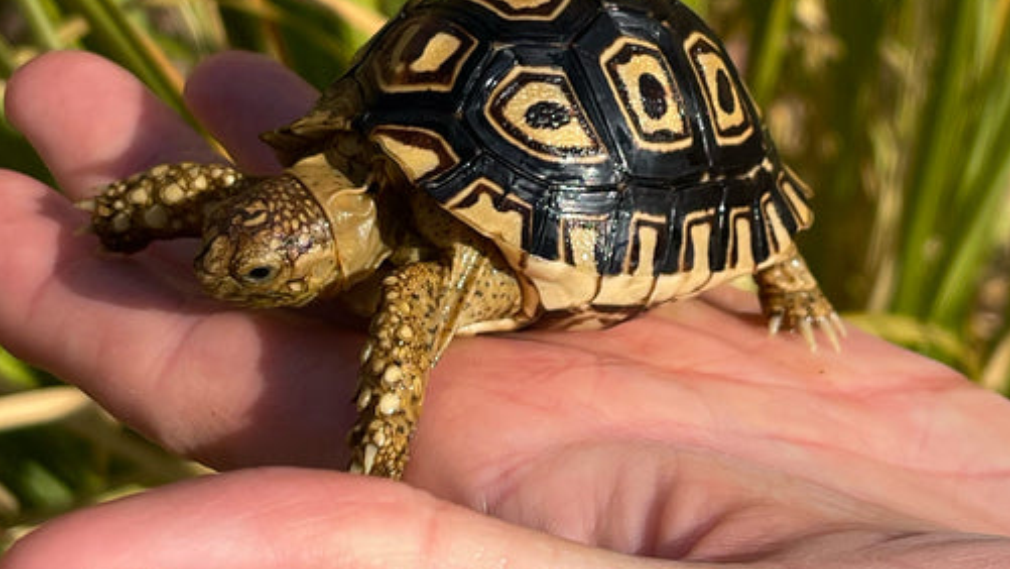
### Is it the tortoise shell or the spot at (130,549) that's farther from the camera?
the tortoise shell

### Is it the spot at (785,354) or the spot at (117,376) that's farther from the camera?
the spot at (785,354)

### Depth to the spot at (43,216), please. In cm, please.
~18.0 cm

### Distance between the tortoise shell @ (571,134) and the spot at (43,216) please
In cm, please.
~5.1 cm

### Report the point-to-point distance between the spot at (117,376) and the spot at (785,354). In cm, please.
~7.0 cm

